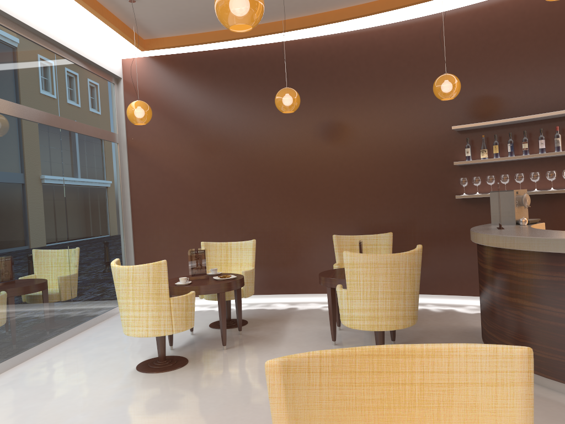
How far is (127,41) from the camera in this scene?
6975mm

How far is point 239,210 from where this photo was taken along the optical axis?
7.32m

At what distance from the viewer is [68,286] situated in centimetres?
584

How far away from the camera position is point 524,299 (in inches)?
143

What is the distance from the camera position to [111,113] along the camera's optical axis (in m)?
7.24

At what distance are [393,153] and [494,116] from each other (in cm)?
133

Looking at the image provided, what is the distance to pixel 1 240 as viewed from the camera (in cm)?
474

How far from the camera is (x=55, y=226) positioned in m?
5.65

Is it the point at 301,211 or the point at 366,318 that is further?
the point at 301,211

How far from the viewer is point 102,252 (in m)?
6.73

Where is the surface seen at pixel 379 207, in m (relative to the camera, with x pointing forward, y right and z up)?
(6.81, 1.36, 0.07)

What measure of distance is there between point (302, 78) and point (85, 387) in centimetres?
492

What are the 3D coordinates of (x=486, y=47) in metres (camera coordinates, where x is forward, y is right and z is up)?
(6.08, 2.53, 2.04)

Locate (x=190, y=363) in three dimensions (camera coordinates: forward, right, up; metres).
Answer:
(4.58, -0.86, -1.42)

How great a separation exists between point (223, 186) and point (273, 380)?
6145 millimetres

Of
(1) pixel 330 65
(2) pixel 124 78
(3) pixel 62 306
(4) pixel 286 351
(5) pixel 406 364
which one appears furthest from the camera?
(2) pixel 124 78

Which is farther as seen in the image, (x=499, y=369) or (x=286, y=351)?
(x=286, y=351)

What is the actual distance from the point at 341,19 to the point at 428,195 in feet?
8.63

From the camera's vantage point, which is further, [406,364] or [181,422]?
[181,422]

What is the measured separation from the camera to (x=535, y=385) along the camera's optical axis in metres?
3.59

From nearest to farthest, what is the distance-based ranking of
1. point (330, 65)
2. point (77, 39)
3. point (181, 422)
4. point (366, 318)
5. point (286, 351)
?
point (181, 422), point (366, 318), point (286, 351), point (77, 39), point (330, 65)

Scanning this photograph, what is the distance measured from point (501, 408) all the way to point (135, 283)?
343 cm

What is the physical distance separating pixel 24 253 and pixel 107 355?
136 cm
